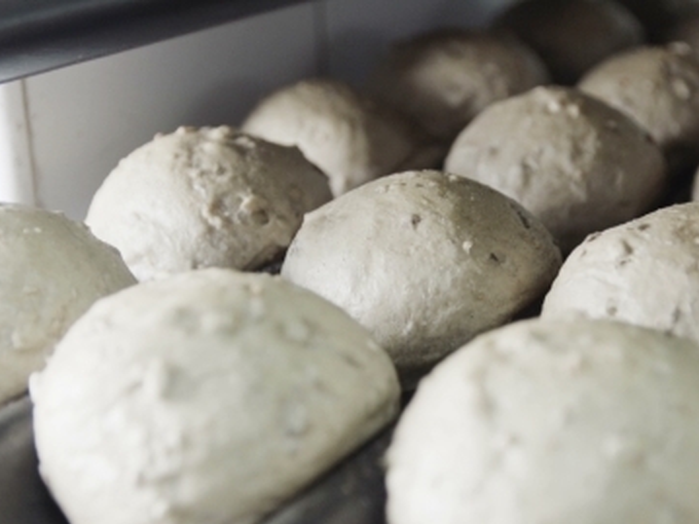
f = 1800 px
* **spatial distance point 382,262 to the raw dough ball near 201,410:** 11.2cm
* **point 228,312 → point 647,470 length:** 11.0cm
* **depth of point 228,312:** 44.2cm
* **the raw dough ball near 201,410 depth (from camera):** 42.5cm
